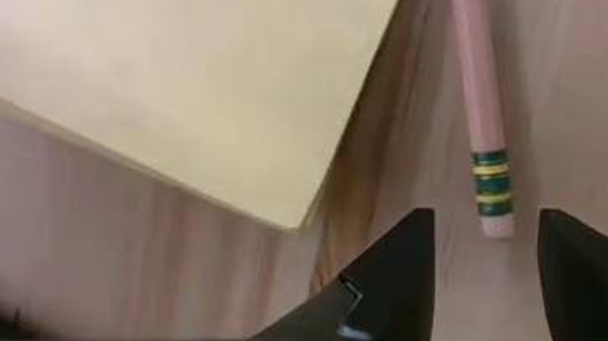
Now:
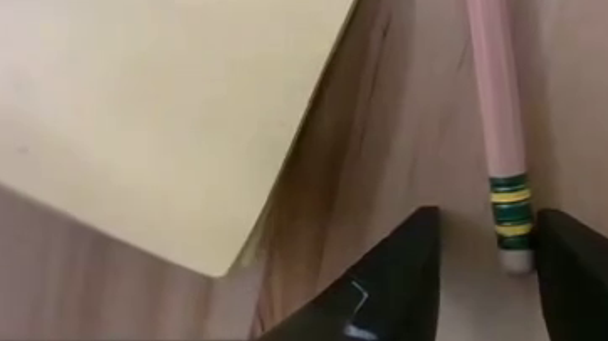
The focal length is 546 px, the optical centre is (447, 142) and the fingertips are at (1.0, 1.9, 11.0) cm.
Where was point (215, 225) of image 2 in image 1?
[286, 185]
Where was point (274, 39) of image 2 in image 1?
[333, 28]
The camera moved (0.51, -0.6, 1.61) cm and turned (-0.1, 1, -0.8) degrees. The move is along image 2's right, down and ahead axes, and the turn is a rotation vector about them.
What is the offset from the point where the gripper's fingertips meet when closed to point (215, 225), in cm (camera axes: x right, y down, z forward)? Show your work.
Match in image 1: (286, 185)
Lens distortion: small
With the camera's turn undone = (286, 185) rotated by (0.1, -1, 0.8) degrees = (275, 182)
Parallax in x = 275 − 215 = 60 px
Pixels from centre = 275 − 447 = -172 px
Depth = (focal length × move right − pixels from centre × move ahead) / parallax = (546 × 0.51 − (-172) × 1.61) / 60 = (278.46 − (-276.92)) / 60 = 555.38 / 60 = 9.3 cm
Right of the camera = (x − centre x) × depth / focal length = (215 − 447) × 9.3 / 546 = -4.0 cm
Down from the camera = (y − centre y) × depth / focal length = (225 − 142) × 9.3 / 546 = 1.4 cm
Offset = (right, down, depth) − fingertips = (-4.0, 1.4, 9.3) − (1.0, 1.9, 11.0) = (-5.0, -0.5, -1.7) cm
Between the fingers? maybe
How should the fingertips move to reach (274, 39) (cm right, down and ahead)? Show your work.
Match in image 1: (333, 28)
Lens distortion: small
With the camera's turn undone = (333, 28) rotated by (0.1, -1, 0.8) degrees = (325, 25)
Parallax in x = 325 − 274 = 51 px
Pixels from centre = 325 − 447 = -122 px
Depth = (focal length × move right − pixels from centre × move ahead) / parallax = (546 × 0.51 − (-122) × 1.61) / 51 = (278.46 − (-196.42)) / 51 = 474.88 / 51 = 9.3 cm
Right of the camera = (x − centre x) × depth / focal length = (274 − 447) × 9.3 / 546 = -2.9 cm
Down from the camera = (y − centre y) × depth / focal length = (39 − 142) × 9.3 / 546 = -1.8 cm
Offset = (right, down, depth) − fingertips = (-2.9, -1.8, 9.3) − (1.0, 1.9, 11.0) = (-3.9, -3.7, -1.7) cm
Between the fingers? no
